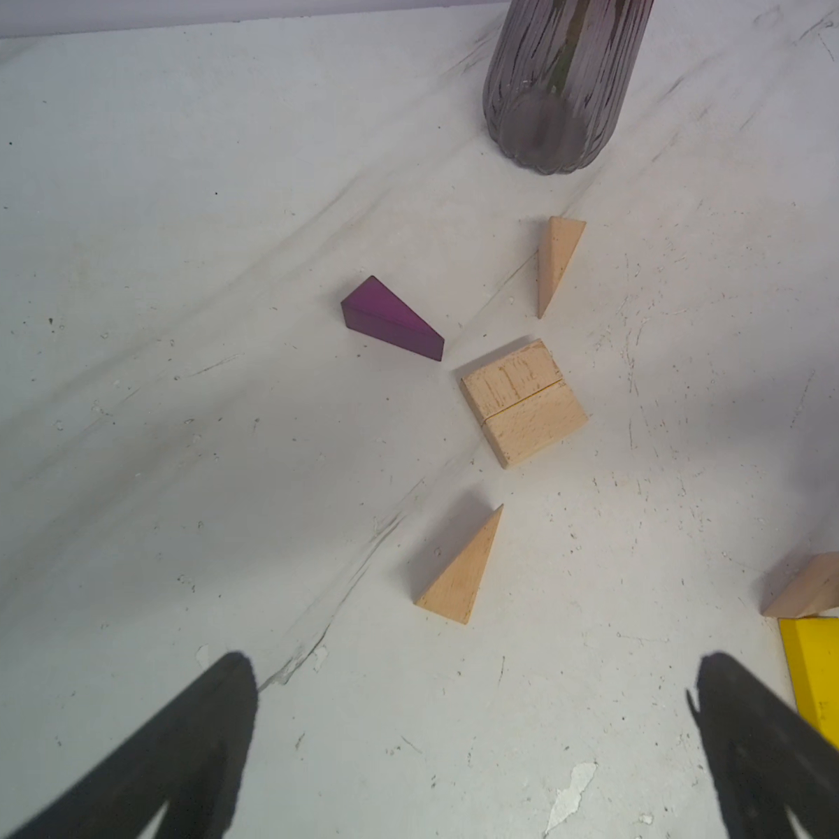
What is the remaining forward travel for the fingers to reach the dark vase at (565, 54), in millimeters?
323 millimeters.
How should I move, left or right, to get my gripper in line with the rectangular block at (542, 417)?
Right.
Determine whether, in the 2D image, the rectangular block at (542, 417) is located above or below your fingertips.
Above.
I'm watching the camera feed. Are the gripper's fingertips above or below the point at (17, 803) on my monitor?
Above.
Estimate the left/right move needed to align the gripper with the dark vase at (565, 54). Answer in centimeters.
Right by 5.6 centimeters.
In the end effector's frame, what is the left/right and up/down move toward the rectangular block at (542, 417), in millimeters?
Right by 35 millimeters, down by 41 millimeters.
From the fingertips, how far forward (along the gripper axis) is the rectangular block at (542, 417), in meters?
0.188 meters.
